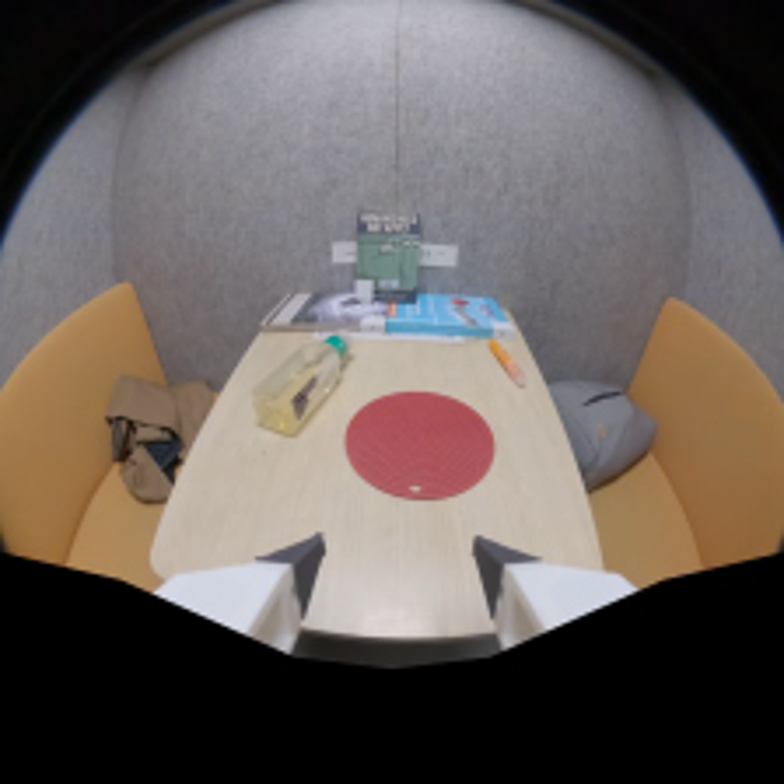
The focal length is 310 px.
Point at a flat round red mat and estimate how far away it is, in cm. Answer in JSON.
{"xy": [421, 442], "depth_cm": 34.7}
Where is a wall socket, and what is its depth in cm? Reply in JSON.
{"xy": [439, 253], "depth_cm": 65.4}
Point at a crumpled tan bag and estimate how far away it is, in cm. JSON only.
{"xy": [148, 432], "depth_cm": 59.7}
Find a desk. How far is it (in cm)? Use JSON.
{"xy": [264, 509], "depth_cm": 27.1}
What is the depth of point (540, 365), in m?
0.82
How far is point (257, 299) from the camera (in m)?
0.74
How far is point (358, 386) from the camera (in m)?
0.44
